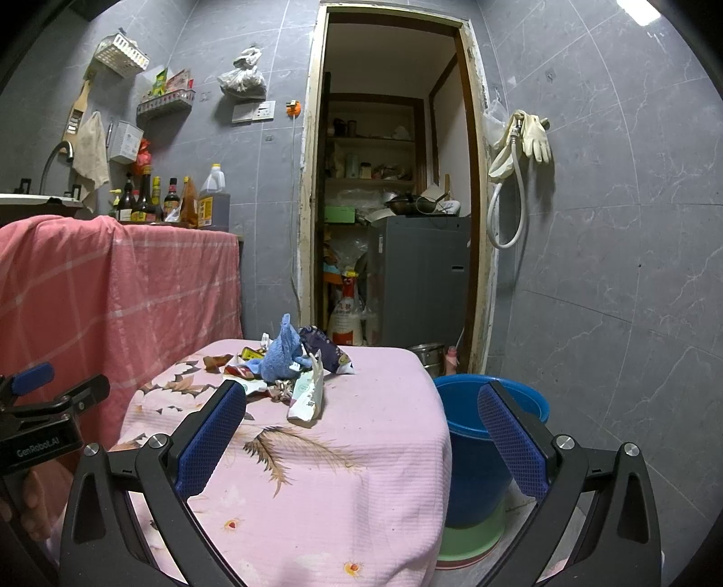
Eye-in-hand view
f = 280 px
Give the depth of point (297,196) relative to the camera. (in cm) The camera is 93.4 centimetres from point (297,196).
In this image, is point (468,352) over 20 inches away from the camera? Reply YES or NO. YES.
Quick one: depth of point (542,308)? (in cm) Roughly 84.0 centimetres from the viewpoint.
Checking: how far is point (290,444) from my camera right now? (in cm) Point (290,444) sits about 26.7 centimetres away.
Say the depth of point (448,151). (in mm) Depth: 1710 millimetres.
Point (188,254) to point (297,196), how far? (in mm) roughly 506 millimetres
